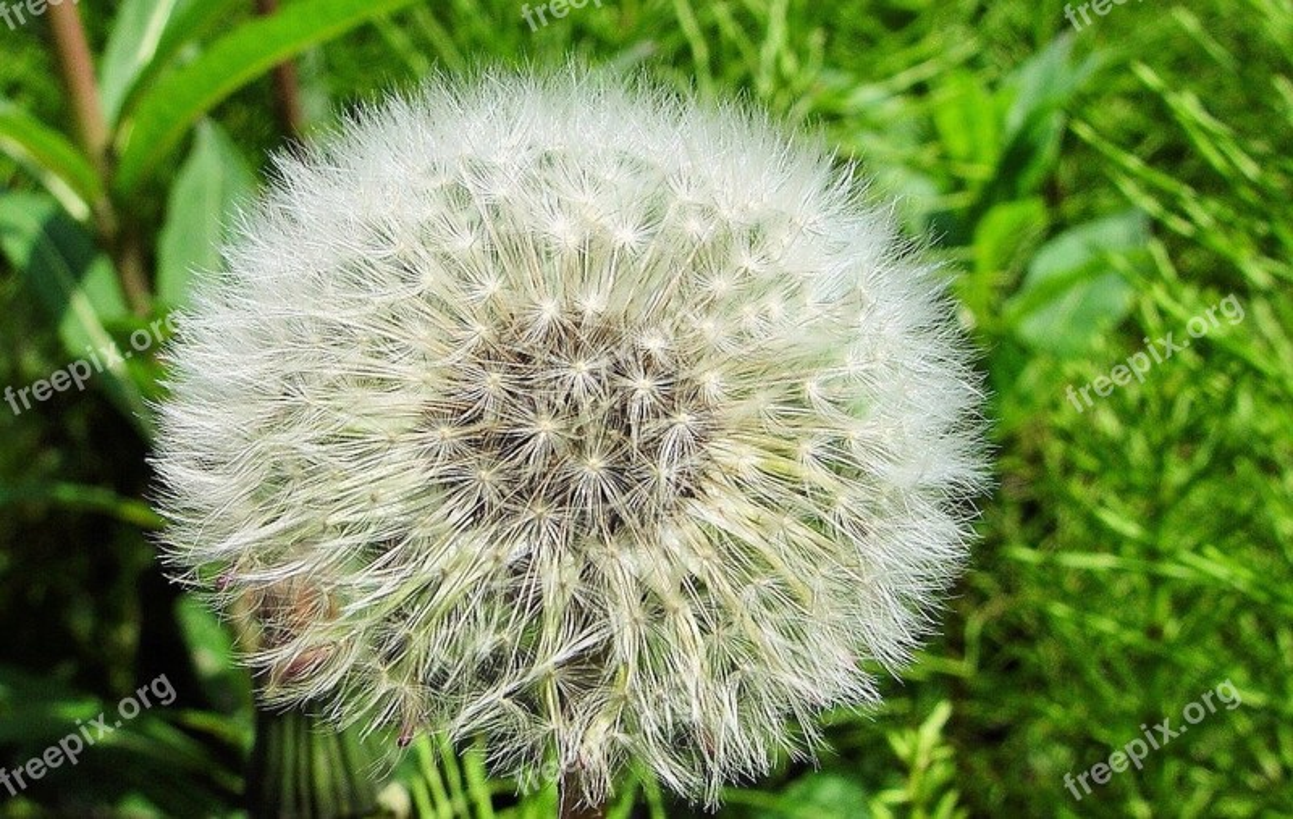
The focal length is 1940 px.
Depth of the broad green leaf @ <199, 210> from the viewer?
160 millimeters.
